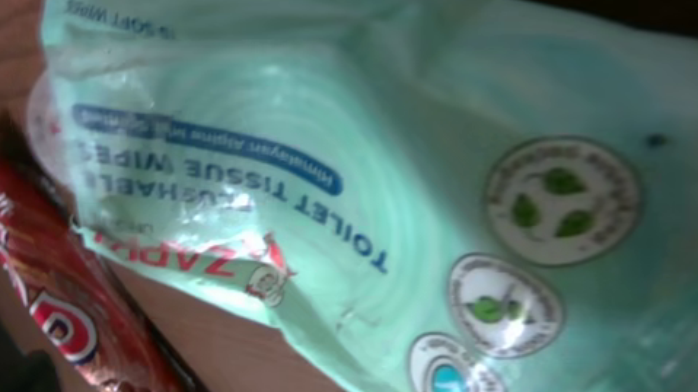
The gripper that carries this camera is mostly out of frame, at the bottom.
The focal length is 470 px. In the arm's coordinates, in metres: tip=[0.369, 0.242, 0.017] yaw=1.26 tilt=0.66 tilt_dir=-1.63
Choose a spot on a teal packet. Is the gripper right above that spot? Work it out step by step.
Teal packet: at (416, 165)
Spot straight below the gripper: (365, 288)
Gap right in the picture ≈ 0.017 m
Gap up in the picture ≈ 0.052 m
Picture right, in the arm's axes = (cos(yaw), sin(yaw)) = (cos(1.26), sin(1.26)) = (0.306, 0.952)
Picture up, in the arm's axes = (-sin(yaw), cos(yaw)) = (-0.952, 0.306)
Move = gap right × picture right + gap up × picture up = 0.017 × (0.306, 0.952) + 0.052 × (-0.952, 0.306) = (-0.044, 0.032) m
Target = tip + move = (0.369, 0.242) + (-0.044, 0.032) = (0.325, 0.274) m
Distance to move = √((-0.044)² + 0.032²) = 0.054 m
Lined up (within 0.02 m)? 0.054 ≥ 0.02, so no
